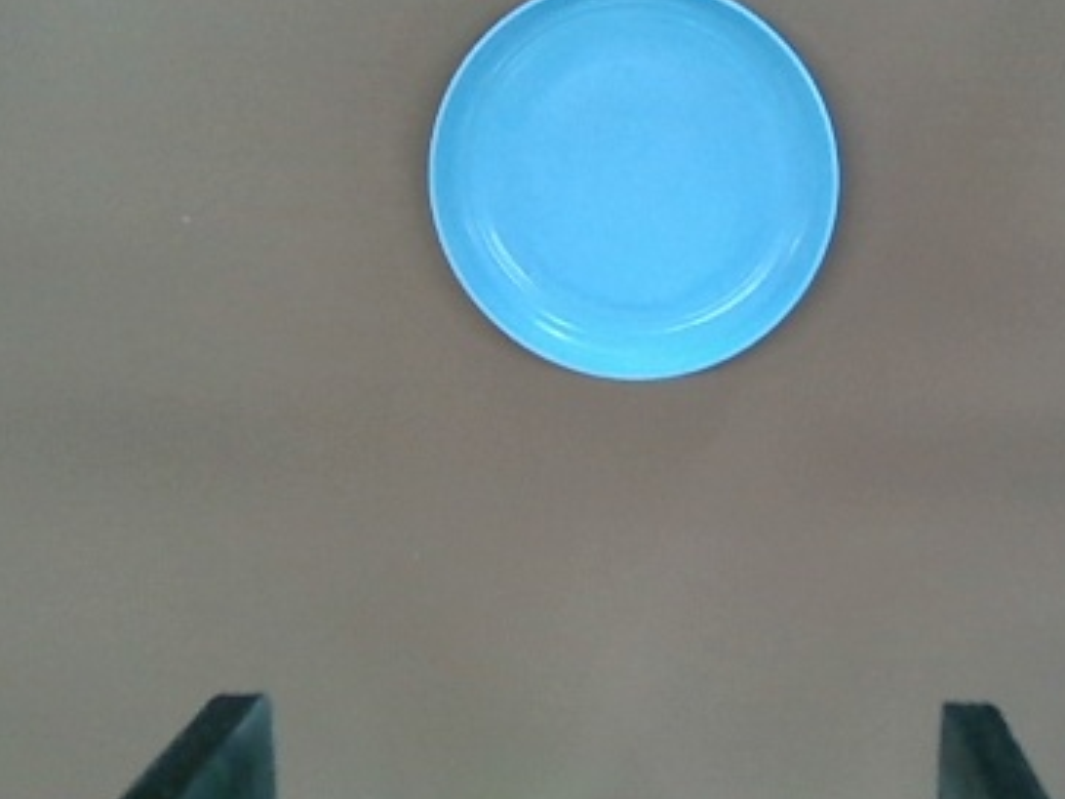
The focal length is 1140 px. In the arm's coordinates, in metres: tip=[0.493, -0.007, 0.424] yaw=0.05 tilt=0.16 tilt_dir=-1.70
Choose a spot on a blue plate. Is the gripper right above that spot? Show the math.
Blue plate: pixel (636, 168)
Where the gripper would land: (685, 210)
Error right in the picture ≈ -0.024 m
Error up in the picture ≈ 0.021 m
Picture right, in the arm's axes = (cos(yaw), sin(yaw)) = (cos(0.05), sin(0.05)) = (0.999, 0.050)
Picture up, in the arm's axes = (-sin(yaw), cos(yaw)) = (-0.050, 0.999)
Move = error right × picture right + error up × picture up = -0.024 × (0.999, 0.050) + 0.021 × (-0.050, 0.999) = (-0.025, 0.020) m
Goal = tip + move = (0.493, -0.007) + (-0.025, 0.020) = (0.468, 0.013) m
Length of the move = √((-0.025)² + 0.020²) = 0.032 m
Lined up (within 0.02 m)? 0.032 ≥ 0.02, so no
